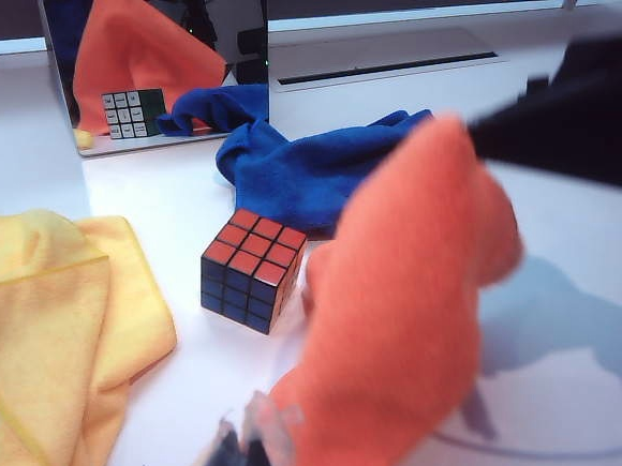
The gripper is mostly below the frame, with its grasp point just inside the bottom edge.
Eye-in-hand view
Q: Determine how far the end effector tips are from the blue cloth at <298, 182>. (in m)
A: About 0.354 m.
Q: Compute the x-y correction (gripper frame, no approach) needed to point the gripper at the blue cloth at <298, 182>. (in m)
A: Right 0.015 m; down 0.071 m.
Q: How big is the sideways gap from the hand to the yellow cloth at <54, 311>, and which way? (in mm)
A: Left 145 mm.
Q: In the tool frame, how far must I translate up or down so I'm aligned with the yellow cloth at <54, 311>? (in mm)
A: Down 105 mm.
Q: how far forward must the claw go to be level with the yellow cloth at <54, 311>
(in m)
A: About 0.195 m.
